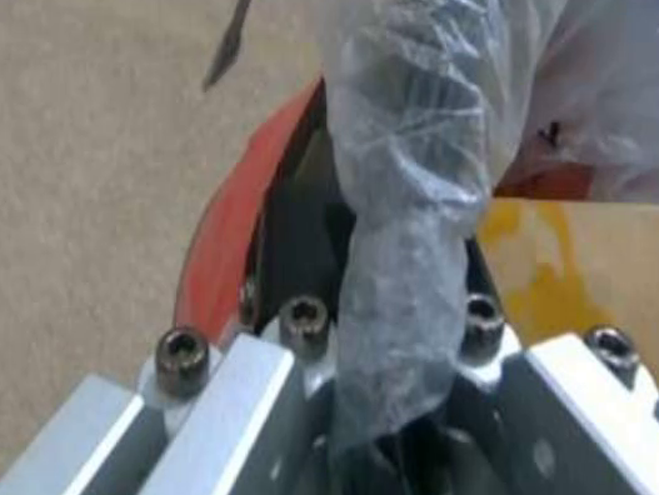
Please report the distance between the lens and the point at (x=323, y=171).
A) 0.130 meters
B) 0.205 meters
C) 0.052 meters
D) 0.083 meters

A

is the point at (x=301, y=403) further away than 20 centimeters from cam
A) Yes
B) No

B

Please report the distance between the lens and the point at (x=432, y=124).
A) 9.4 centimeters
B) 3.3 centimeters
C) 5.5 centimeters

A

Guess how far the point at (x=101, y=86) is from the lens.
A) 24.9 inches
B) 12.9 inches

A

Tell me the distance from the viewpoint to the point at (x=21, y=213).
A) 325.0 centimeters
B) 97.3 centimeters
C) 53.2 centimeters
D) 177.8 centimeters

C

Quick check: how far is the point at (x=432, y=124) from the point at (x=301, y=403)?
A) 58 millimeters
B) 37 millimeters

B

